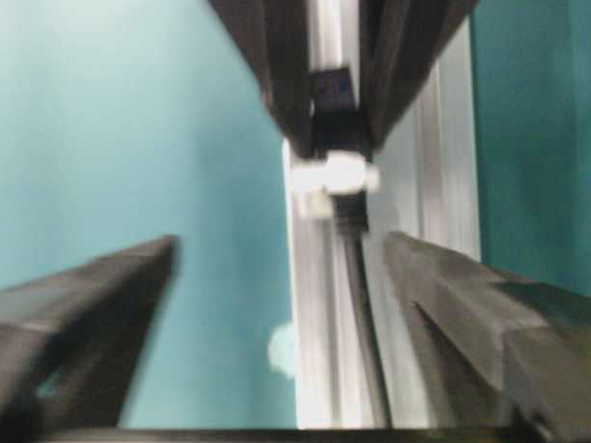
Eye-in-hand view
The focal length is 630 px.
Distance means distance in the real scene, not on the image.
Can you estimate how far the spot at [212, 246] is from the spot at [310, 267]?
4.1 centimetres
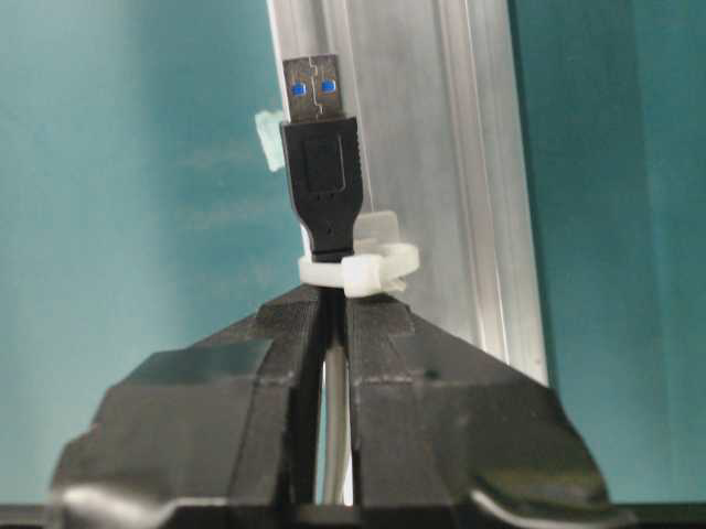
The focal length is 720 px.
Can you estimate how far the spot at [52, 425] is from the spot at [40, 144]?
8.6 centimetres
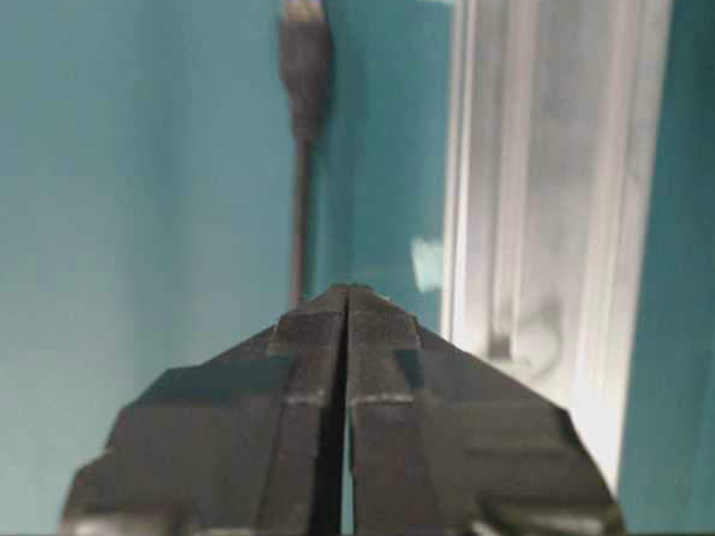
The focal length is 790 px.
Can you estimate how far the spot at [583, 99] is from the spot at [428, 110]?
5.0 centimetres
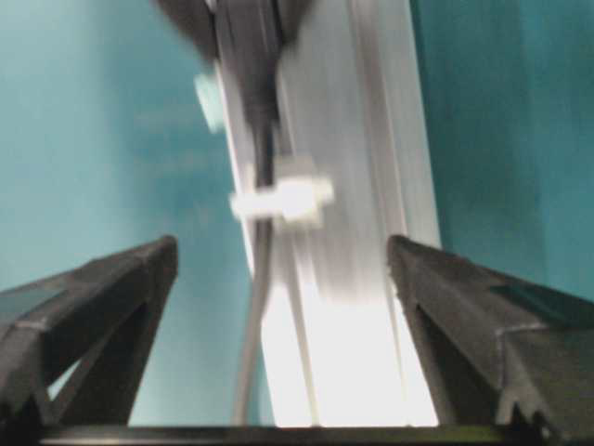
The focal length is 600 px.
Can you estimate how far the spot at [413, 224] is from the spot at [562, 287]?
7.1 centimetres
